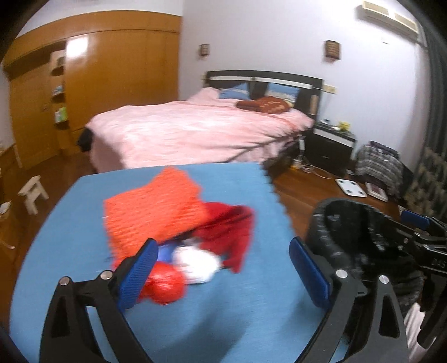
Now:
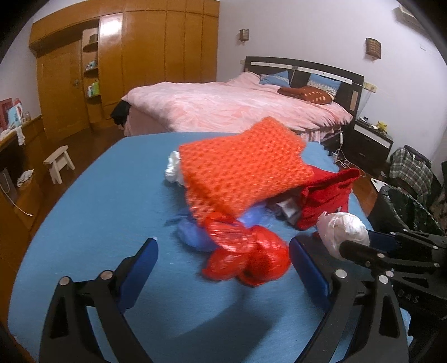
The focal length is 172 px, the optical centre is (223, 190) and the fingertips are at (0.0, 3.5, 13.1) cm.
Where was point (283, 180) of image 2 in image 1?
[178, 225]
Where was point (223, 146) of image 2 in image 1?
[132, 198]
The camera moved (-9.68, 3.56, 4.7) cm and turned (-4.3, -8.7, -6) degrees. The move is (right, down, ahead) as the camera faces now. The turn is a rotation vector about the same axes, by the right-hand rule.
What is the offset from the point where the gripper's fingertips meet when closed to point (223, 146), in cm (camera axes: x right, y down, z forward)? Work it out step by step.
Same point in image 1: (132, 198)
Lens distortion: too large to triangulate
Depth by eye ≈ 17.7 cm
Right of the camera ≈ 0.0 cm
Down from the camera ≈ -4.7 cm
Offset = (right, down, depth) - fingertips = (0.0, -4.7, 17.7) - (0.0, 3.5, 13.1) = (0.0, -8.2, 4.6) cm
Between the fingers? no
